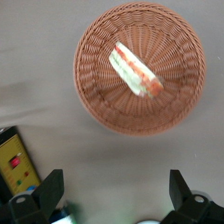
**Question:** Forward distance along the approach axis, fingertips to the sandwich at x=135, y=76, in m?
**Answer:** 0.198

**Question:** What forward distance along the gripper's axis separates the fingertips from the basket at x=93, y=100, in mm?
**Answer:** 295

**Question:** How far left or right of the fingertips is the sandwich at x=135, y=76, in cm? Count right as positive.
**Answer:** 2.0

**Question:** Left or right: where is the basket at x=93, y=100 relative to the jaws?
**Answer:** left

